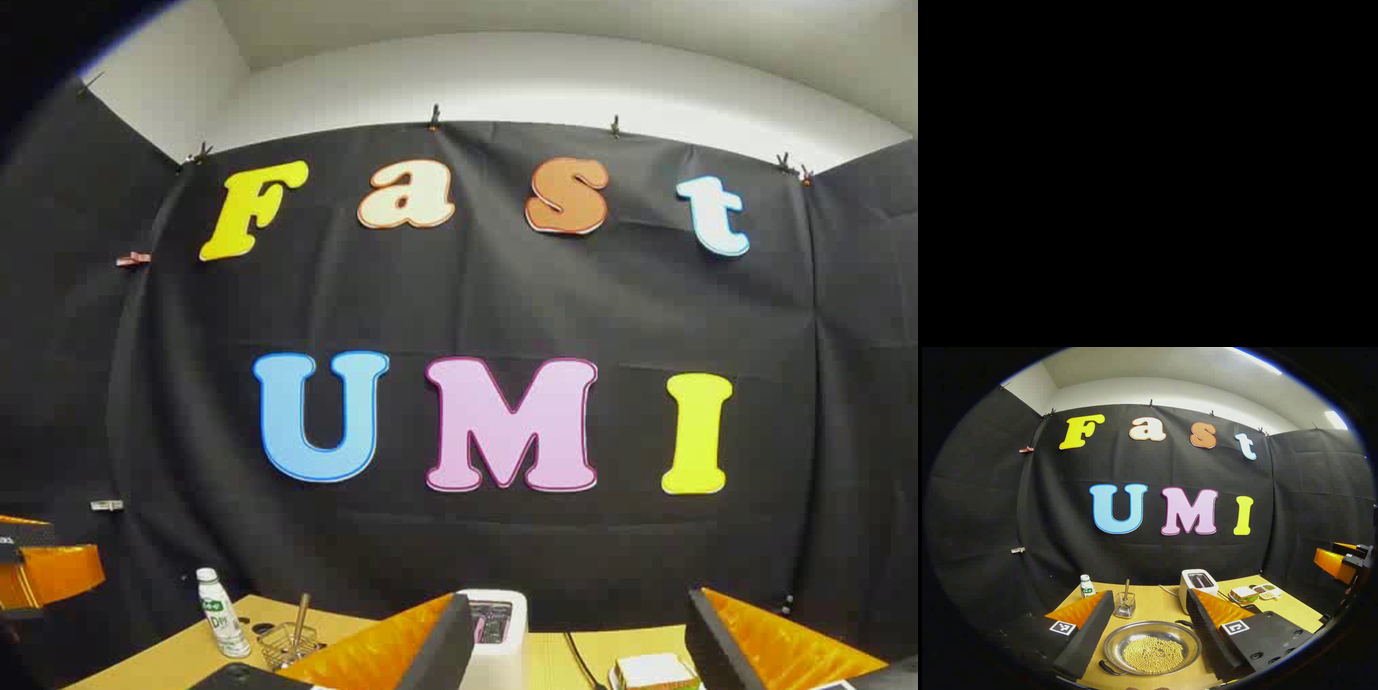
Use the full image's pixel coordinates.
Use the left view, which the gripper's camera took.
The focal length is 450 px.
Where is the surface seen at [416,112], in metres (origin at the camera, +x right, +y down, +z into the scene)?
(-0.183, -0.793, 1.154)

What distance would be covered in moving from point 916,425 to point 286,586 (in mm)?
1492

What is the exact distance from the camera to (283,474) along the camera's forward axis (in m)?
0.904

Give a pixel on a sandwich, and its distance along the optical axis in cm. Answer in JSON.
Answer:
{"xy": [655, 679], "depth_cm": 38.4}

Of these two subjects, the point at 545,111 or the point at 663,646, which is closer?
the point at 663,646

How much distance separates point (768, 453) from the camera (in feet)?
2.646

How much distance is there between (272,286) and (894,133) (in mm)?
2519

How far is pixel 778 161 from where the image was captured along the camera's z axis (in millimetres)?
1049

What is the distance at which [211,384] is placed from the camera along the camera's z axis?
954mm

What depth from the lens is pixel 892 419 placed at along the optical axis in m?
0.578

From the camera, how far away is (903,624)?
336 mm

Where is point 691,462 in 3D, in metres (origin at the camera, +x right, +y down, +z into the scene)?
(0.500, 0.285, 0.823)

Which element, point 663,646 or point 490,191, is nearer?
point 663,646

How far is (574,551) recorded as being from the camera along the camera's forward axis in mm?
804

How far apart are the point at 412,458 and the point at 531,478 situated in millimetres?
254

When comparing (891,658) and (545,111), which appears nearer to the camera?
(891,658)

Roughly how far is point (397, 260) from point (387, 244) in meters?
0.057

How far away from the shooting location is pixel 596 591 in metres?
0.775
